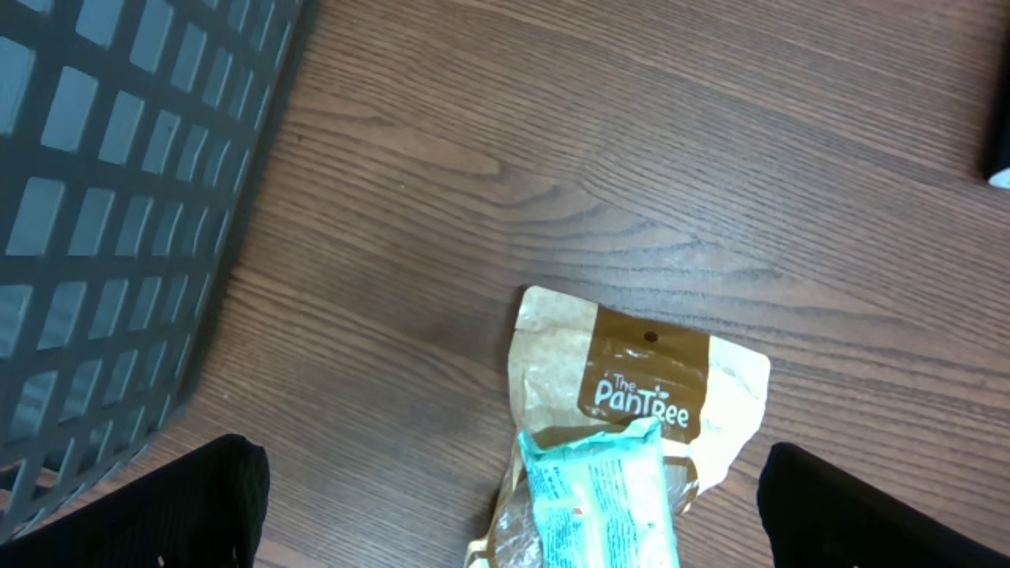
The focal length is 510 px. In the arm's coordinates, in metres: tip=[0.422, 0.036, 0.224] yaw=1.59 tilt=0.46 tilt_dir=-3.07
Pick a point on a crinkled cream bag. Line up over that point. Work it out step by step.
Crinkled cream bag: pixel (608, 368)
Where the gripper would land: (514, 343)
Gap right in the image ≈ 0.052 m
Gap up in the image ≈ -0.012 m
Image right, in the arm's axes = (cos(yaw), sin(yaw)) = (cos(1.59), sin(1.59)) = (-0.019, 1.000)
Image up, in the arm's axes = (-sin(yaw), cos(yaw)) = (-1.000, -0.019)
Move = gap right * image right + gap up * image up = 0.052 * (-0.019, 1.000) + (-0.012) * (-1.000, -0.019) = (0.011, 0.052) m
New position = tip + move = (0.422, 0.036) + (0.011, 0.052) = (0.433, 0.088) m
Length of the move = sqrt(0.011^2 + 0.052^2) = 0.053 m
Lined up already (within 0.02 m)? 0.053 >= 0.02, so no
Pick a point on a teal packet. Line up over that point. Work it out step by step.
Teal packet: pixel (597, 482)
Where the gripper would land: (514, 343)
Gap right in the image ≈ 0.044 m
Gap up in the image ≈ -0.069 m
Image right, in the arm's axes = (cos(yaw), sin(yaw)) = (cos(1.59), sin(1.59)) = (-0.019, 1.000)
Image up, in the arm's axes = (-sin(yaw), cos(yaw)) = (-1.000, -0.019)
Move = gap right * image right + gap up * image up = 0.044 * (-0.019, 1.000) + (-0.069) * (-1.000, -0.019) = (0.068, 0.045) m
New position = tip + move = (0.422, 0.036) + (0.068, 0.045) = (0.490, 0.081) m
Length of the move = sqrt(0.068^2 + 0.045^2) = 0.082 m
Lined up already (within 0.02 m)? 0.082 >= 0.02, so no
